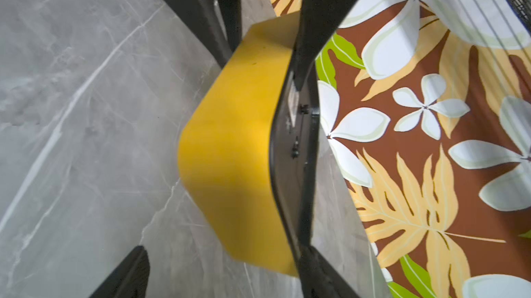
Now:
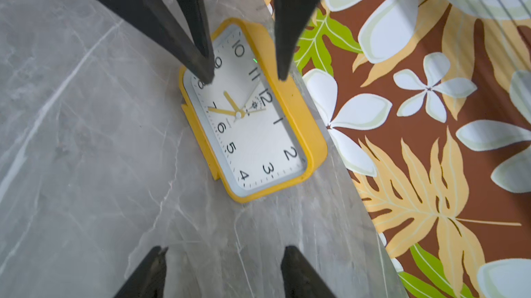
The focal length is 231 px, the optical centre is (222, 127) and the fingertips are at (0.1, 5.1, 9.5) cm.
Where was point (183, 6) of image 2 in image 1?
[224, 17]
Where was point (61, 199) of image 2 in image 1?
[88, 172]
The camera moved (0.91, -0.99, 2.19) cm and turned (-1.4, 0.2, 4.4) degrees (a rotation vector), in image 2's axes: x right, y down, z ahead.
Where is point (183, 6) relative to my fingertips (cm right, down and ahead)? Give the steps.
Match in image 1: (224, 17)
Lens distortion: small, but non-square pixels can throw off triangulation
Depth by eye ≈ 12.3 cm
Right of the camera ≈ -2.1 cm
Down from the camera ≈ -6.0 cm
From the fingertips = (right, down, depth) - fingertips = (-2.1, -6.0, 12.3) - (0.1, 5.1, 9.5) = (-2.2, -11.1, 2.8) cm
If I closed now, would that point be between the fingertips? no
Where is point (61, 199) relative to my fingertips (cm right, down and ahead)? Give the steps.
Match in image 1: (88, 172)
Lens distortion: small
With the camera's turn undone = (88, 172) rotated by (1.4, -0.2, -4.4) degrees = (91, 176)
Parallax in x = 91 - 61 = 30 px
Pixels from centre = 91 - 222 = -131 px
Depth = (focal length · move right - pixels from centre · move ahead) / parallax = (231 · 0.91 - (-131) · 2.19) / 30 = (210.21 - (-286.89)) / 30 = 497.1 / 30 = 16.6 cm
Right of the camera ≈ -11.7 cm
Down from the camera ≈ 4.9 cm
From the fingertips = (right, down, depth) - fingertips = (-11.7, 4.9, 16.6) - (0.1, 5.1, 9.5) = (-11.8, -0.2, 7.1) cm
If I closed now, would that point be between the fingertips? no
